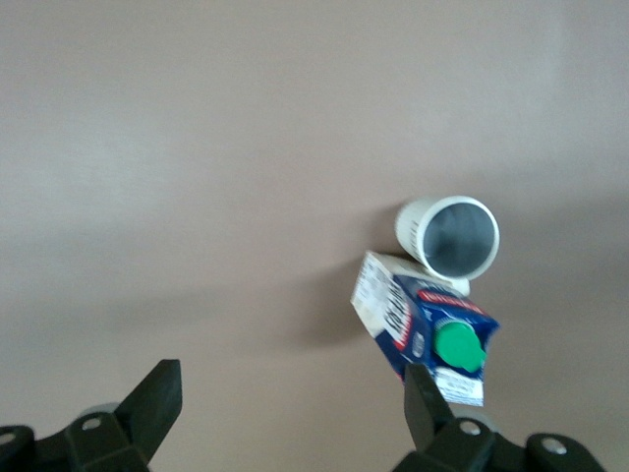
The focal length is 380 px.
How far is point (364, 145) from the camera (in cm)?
44.9
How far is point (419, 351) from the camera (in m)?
0.279
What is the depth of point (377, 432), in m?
0.512
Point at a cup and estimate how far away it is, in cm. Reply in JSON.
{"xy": [457, 253], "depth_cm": 43.2}
